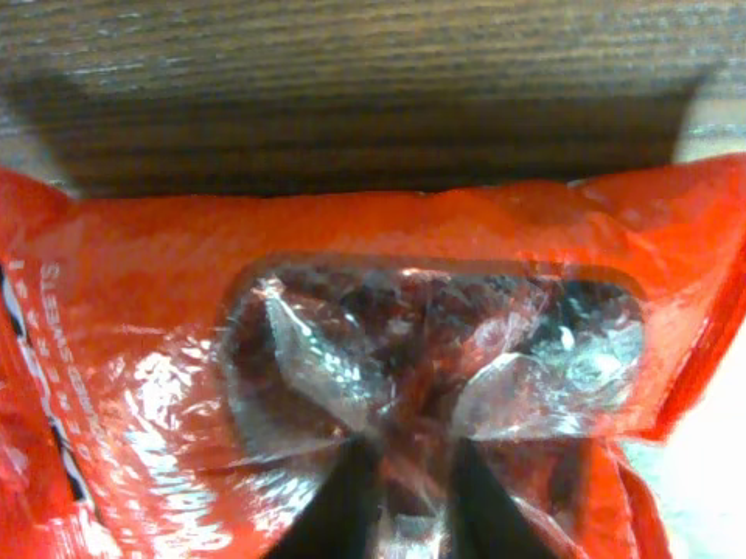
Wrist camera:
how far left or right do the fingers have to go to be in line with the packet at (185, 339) 34 millimetres to the left
